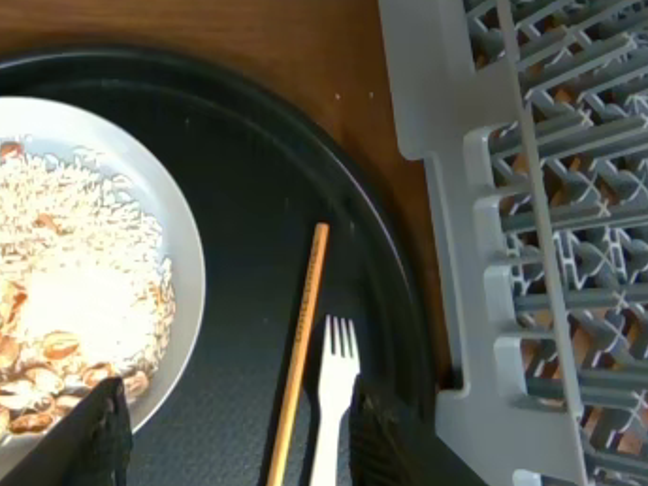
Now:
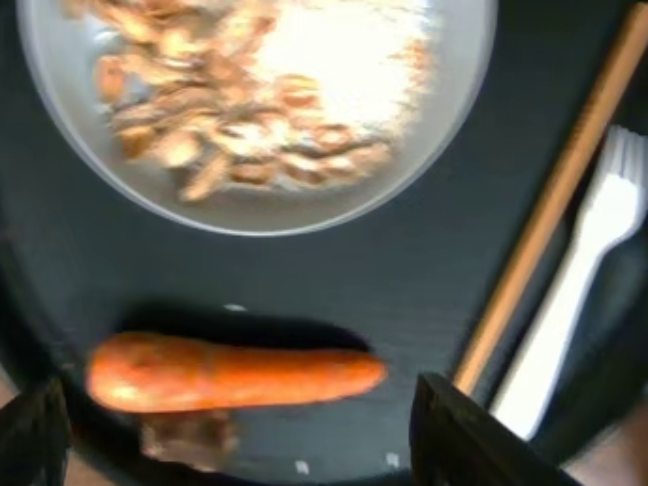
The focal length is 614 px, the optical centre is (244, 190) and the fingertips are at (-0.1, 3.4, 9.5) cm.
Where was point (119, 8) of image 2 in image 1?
out of view
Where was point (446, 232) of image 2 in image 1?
[213, 433]
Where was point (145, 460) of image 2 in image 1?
out of view
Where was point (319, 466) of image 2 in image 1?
out of view
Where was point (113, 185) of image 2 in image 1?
out of view
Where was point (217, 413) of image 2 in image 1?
out of view
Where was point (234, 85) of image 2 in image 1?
[1, 351]
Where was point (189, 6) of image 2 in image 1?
out of view
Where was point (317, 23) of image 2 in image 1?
[66, 288]
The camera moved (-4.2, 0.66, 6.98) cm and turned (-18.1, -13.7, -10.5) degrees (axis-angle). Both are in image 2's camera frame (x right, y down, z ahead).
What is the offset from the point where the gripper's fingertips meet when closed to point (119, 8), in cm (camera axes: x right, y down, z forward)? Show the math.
In image 1: out of view, so can't triangulate
Depth ≈ 24.3 cm
Right of the camera = (x − centre x) × depth ÷ focal length = (119 − 244) × 24.3 ÷ 614 = -4.9 cm
Down from the camera = (y − centre y) × depth ÷ focal length = (8 − 190) × 24.3 ÷ 614 = -7.2 cm
From the fingertips = (right, down, depth) − fingertips = (-4.9, -7.2, 24.3) − (-0.1, 3.4, 9.5) = (-4.8, -10.6, 14.8) cm
Would closing now pinch that exact spot? no
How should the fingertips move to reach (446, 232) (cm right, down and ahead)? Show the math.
In image 1: (213, 433)
Lens distortion: small
Corrected for the turn = (213, 433) rotated by (18.1, 13.7, 10.5) degrees = (334, 233)
Parallax in x = 334 − 446 = -112 px
Pixels from centre = 334 − 244 = 90 px
Depth = (focal length × move right − pixels from centre × move ahead) ÷ parallax = (614 × (-4.2) − 90 × 6.98) ÷ (-112) = (-2578.8 − 628.2) ÷ (-112) = -3207 ÷ (-112) = 28.6 cm
Right of the camera = (x − centre x) × depth ÷ focal length = (446 − 244) × 28.6 ÷ 614 = 9.4 cm
Down from the camera = (y − centre y) × depth ÷ focal length = (232 − 190) × 28.6 ÷ 614 = 2.0 cm
From the fingertips = (right, down, depth) − fingertips = (9.4, 2.0, 28.6) − (-0.1, 3.4, 9.5) = (9.5, -1.4, 19.1) cm
Would closing now pinch that exact spot? no
